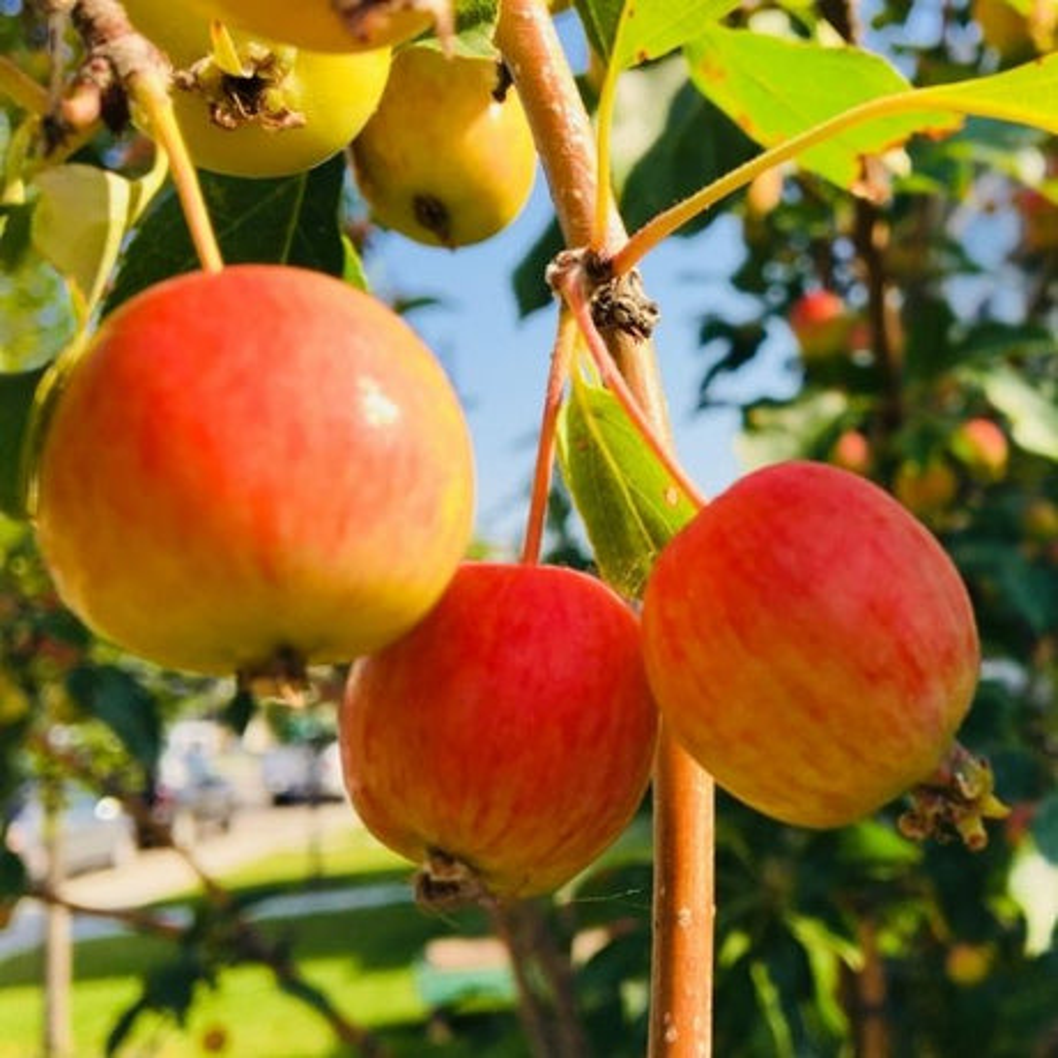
Assess if the crabapple located at (808, 642) is at a larger distance from the camera than the green leaf located at (806, 95). Reply YES or NO.
NO
Please report the distance between the lens and the spot at pixel (272, 527). [metres] No need to be exact. Reply in plain English.
The camera's distance to the spot at pixel (272, 527) comes out to 0.19 meters.
What's the camera's distance to the spot at pixel (525, 695), in metres? No need to be exact. Reply in plain English.
The spot at pixel (525, 695) has a depth from the camera of 0.22 meters.
From where this photo was taken, how far away is the spot at pixel (707, 658), in metres? No need to be exact. Reply in plain English.
From the lens, the spot at pixel (707, 658) is about 0.22 meters away.
How far back from the lens is the spot at pixel (150, 72), in metres? No need to be exact. Reply in plain English.
The spot at pixel (150, 72) has a depth from the camera of 0.20 meters.
